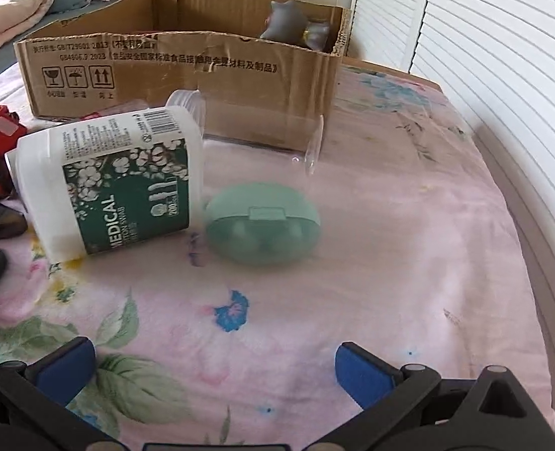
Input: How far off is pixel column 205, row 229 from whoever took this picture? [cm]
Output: 18.2
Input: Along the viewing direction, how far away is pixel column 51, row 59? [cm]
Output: 22.7
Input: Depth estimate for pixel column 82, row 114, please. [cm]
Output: 26.0
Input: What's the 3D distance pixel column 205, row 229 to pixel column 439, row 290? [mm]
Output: 125
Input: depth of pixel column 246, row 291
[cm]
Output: 17.1
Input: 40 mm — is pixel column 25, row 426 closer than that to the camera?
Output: No.
